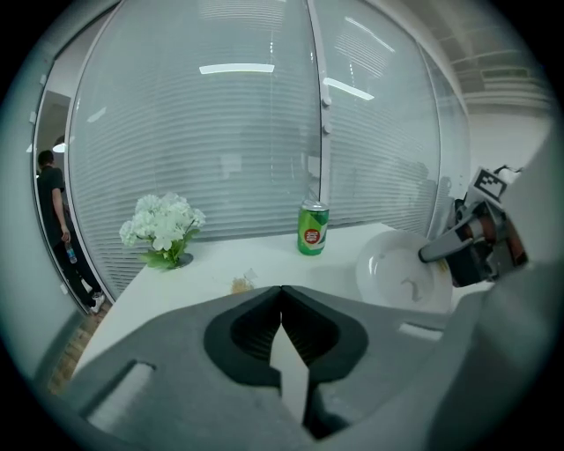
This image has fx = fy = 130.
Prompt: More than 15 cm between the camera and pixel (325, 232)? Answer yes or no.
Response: yes

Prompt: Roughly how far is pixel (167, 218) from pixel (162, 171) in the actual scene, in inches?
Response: Close to 10.2 in.

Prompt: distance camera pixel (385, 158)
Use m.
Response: Estimated at 0.468 m.

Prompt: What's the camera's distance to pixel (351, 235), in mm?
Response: Roughly 396 mm.

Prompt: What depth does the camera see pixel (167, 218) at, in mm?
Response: Estimated at 179 mm.

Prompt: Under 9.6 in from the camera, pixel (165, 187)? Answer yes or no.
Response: no

